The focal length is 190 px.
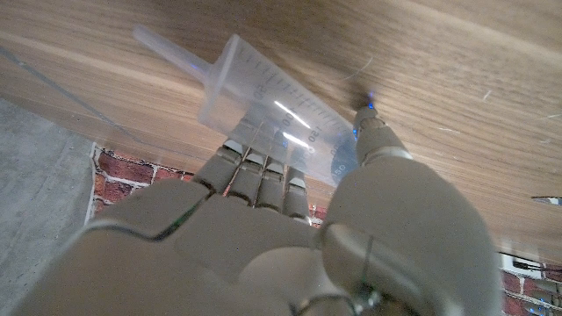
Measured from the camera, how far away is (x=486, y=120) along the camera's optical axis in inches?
4.86

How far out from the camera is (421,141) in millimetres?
163

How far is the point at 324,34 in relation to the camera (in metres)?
0.097

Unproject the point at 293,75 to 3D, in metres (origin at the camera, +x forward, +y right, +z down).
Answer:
(0.127, 0.006, -0.054)

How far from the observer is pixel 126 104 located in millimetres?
239

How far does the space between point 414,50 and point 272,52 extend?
0.073m

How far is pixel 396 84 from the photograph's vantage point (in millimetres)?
114

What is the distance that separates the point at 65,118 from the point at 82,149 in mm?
205

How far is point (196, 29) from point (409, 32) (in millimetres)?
111

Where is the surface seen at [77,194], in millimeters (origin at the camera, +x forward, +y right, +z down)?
(534, -565, 75)

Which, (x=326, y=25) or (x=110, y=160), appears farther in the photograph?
(x=110, y=160)

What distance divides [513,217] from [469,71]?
0.334 m

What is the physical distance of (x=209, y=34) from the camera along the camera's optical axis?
113mm

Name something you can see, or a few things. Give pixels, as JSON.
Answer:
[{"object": "syringe", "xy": [262, 92]}]

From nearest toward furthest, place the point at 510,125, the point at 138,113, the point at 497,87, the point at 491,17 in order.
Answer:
the point at 491,17 → the point at 497,87 → the point at 510,125 → the point at 138,113

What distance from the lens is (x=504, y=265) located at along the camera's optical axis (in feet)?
2.156

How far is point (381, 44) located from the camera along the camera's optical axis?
94mm

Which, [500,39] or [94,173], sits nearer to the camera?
[500,39]
